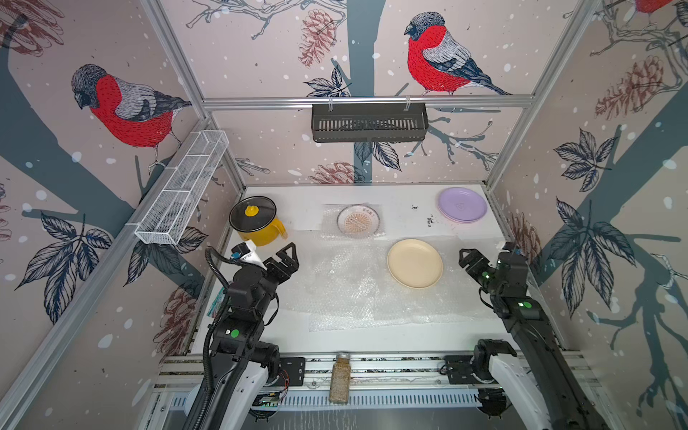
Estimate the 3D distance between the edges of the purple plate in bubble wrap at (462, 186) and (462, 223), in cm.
20.1
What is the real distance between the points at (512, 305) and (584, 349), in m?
0.455
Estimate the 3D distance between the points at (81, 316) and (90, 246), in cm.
14.8
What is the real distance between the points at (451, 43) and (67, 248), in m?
1.124
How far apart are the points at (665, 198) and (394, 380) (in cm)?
75.1
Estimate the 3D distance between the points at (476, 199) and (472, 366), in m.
0.670
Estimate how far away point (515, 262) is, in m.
0.605
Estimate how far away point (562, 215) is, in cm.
81.0
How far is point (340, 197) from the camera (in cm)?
118.2
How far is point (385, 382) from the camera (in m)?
0.733
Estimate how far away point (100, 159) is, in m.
0.608
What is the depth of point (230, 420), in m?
0.526
